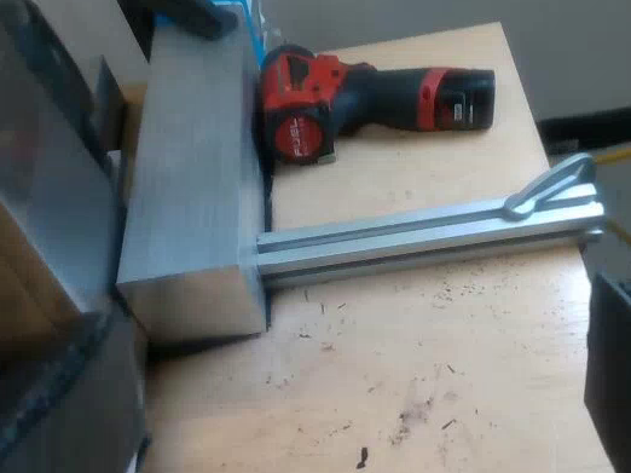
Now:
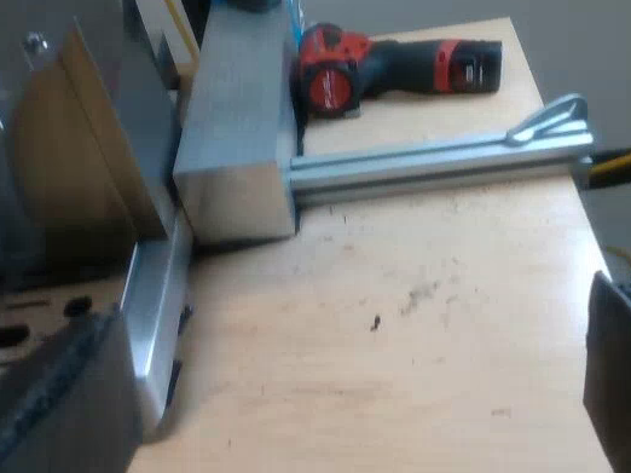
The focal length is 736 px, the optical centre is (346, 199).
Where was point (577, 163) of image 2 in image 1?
[584, 234]
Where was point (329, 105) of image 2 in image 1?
[298, 154]
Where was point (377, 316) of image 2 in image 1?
[364, 448]
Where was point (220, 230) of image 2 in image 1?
[179, 332]
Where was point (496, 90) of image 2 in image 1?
[488, 127]
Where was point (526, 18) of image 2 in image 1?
out of view
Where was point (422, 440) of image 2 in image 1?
out of view
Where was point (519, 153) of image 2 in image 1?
[519, 227]
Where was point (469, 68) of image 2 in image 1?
[458, 106]
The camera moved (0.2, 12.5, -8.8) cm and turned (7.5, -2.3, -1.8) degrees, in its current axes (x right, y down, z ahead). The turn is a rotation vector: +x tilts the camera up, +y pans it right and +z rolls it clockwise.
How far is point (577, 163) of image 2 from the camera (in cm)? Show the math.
In image 1: (584, 234)
Lens distortion: small
Without the rotation = (584, 234) rotated by (-7.5, 2.3, 1.8) degrees = (618, 341)
Parallax in y = 341 - 163 = 178 px
Pixels from centre = 341 - 199 = 142 px
Depth = (focal length * move down - pixels from centre * move ahead) / parallax = (736 * 12.5 - 142 * (-8.8)) / 178 = (9200 - (-1249.6)) / 178 = 10449.6 / 178 = 58.7 cm
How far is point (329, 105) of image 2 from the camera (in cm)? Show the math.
In image 1: (298, 154)
Lens distortion: small
Without the rotation = (298, 154) rotated by (-7.5, 2.3, 1.8) degrees = (328, 249)
Parallax in y = 249 - 105 = 144 px
Pixels from centre = 249 - 199 = 50 px
Depth = (focal length * move down - pixels from centre * move ahead) / parallax = (736 * 12.5 - 50 * (-8.8)) / 144 = (9200 - (-440)) / 144 = 9640 / 144 = 66.9 cm
